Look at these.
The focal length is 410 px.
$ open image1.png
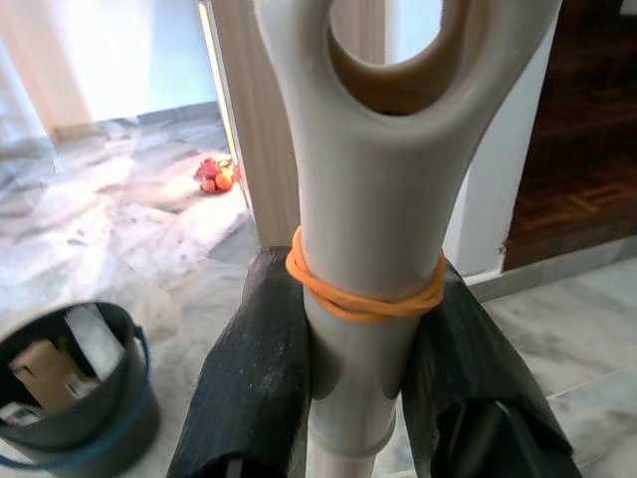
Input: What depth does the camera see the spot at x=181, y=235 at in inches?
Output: Judging by eye, the spot at x=181, y=235 is 60.0 inches from the camera.
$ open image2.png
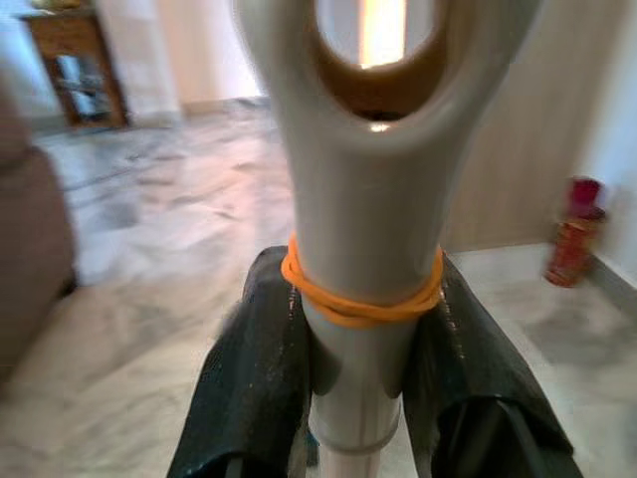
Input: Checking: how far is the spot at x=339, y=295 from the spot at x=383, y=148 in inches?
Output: A string stretched from the spot at x=339, y=295 to the spot at x=383, y=148 would measure 0.9 inches.
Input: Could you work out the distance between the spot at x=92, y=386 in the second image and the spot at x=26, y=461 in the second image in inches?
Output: The Euclidean distance from the spot at x=92, y=386 in the second image to the spot at x=26, y=461 in the second image measures 6.8 inches.
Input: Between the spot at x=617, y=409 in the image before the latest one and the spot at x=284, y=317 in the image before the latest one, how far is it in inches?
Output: A string stretched from the spot at x=284, y=317 in the image before the latest one to the spot at x=617, y=409 in the image before the latest one would measure 41.8 inches.
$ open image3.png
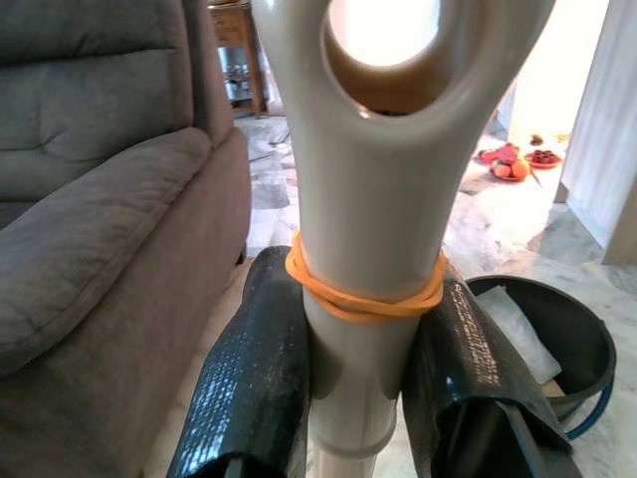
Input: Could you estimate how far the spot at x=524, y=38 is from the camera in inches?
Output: The picture puts the spot at x=524, y=38 at a depth of 2.2 inches.
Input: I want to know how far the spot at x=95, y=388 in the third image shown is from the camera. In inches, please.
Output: Measured from the camera, the spot at x=95, y=388 in the third image shown is 22.7 inches away.
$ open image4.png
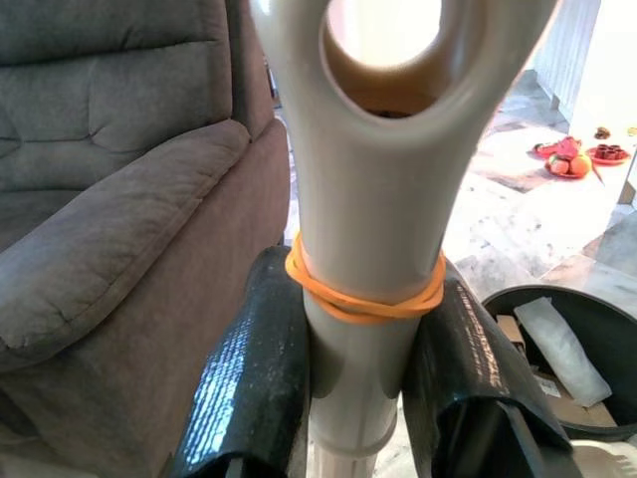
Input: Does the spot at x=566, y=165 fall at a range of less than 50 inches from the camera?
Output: no
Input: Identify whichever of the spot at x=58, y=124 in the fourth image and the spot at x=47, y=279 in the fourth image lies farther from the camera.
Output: In terms of distance to the camera, between the spot at x=58, y=124 in the fourth image and the spot at x=47, y=279 in the fourth image the larger belongs to the spot at x=58, y=124 in the fourth image.
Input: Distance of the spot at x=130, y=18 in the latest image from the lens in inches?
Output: Looking through the camera, the spot at x=130, y=18 in the latest image is about 33.6 inches away.
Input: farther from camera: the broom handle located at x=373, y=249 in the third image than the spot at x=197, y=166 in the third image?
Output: no
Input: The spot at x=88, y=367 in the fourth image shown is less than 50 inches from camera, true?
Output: yes
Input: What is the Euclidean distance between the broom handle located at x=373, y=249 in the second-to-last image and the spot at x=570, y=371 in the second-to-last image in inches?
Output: The 3D distance between the broom handle located at x=373, y=249 in the second-to-last image and the spot at x=570, y=371 in the second-to-last image comes to 34.7 inches.
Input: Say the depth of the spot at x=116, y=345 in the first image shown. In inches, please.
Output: Along the camera's viewing axis, the spot at x=116, y=345 in the first image shown is 34.4 inches out.
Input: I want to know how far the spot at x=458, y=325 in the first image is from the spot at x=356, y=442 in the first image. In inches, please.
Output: The straight-line distance between the spot at x=458, y=325 in the first image and the spot at x=356, y=442 in the first image is 1.7 inches.
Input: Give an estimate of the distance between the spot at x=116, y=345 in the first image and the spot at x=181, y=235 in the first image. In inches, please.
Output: The direct distance between the spot at x=116, y=345 in the first image and the spot at x=181, y=235 in the first image works out to 27.5 inches.
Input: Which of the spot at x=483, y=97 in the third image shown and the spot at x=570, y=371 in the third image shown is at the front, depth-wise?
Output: For the spot at x=483, y=97 in the third image shown versus the spot at x=570, y=371 in the third image shown, closer to the camera is the spot at x=483, y=97 in the third image shown.
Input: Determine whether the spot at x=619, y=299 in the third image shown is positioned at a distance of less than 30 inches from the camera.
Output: no
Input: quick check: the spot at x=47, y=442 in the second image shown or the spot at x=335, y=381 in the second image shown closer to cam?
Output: Comparing the spot at x=47, y=442 in the second image shown with the spot at x=335, y=381 in the second image shown, the nearer to the camera is the spot at x=335, y=381 in the second image shown.
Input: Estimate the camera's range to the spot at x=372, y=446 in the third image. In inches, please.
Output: The depth of the spot at x=372, y=446 in the third image is 3.6 inches.
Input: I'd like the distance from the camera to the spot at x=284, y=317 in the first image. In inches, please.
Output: Relative to the camera, the spot at x=284, y=317 in the first image sits at a depth of 2.6 inches.
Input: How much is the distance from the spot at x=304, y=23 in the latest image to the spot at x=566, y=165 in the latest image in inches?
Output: Between the spot at x=304, y=23 in the latest image and the spot at x=566, y=165 in the latest image, the distance is 70.1 inches.
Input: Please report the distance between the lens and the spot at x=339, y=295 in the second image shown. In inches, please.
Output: From the lens, the spot at x=339, y=295 in the second image shown is about 2.4 inches away.
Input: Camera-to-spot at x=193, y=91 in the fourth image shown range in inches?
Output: Looking through the camera, the spot at x=193, y=91 in the fourth image shown is about 35.3 inches away.
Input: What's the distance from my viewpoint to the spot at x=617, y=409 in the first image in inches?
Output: The distance from the camera to the spot at x=617, y=409 in the first image is 33.6 inches.
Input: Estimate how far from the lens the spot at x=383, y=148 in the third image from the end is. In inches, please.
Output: The spot at x=383, y=148 in the third image from the end sits 2.3 inches from the camera.
